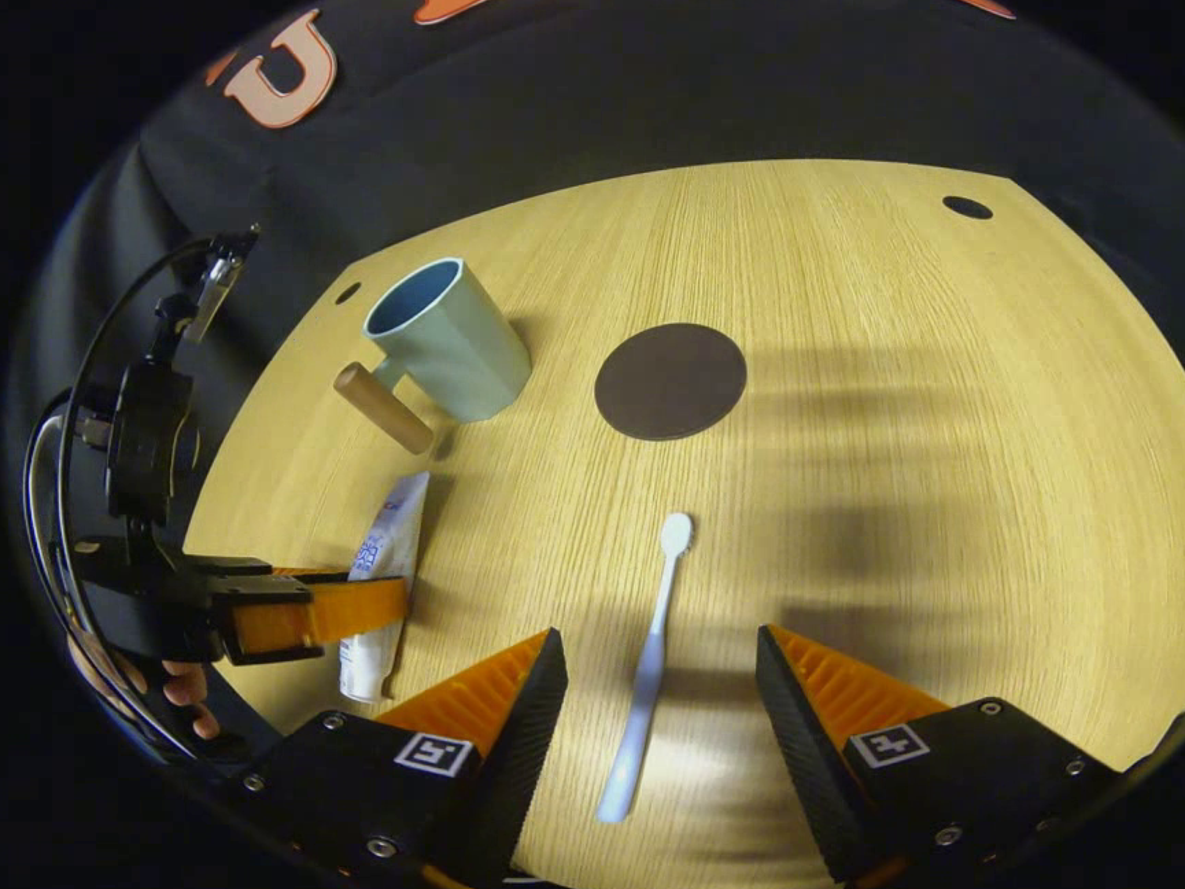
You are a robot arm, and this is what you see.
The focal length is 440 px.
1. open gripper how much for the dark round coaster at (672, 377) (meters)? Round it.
I'd put it at 0.08m.
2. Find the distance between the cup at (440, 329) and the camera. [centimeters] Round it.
Roughly 20cm.
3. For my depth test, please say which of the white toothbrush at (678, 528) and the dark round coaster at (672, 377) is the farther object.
The dark round coaster is farther.
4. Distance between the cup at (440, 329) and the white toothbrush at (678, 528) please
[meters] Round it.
~0.16m
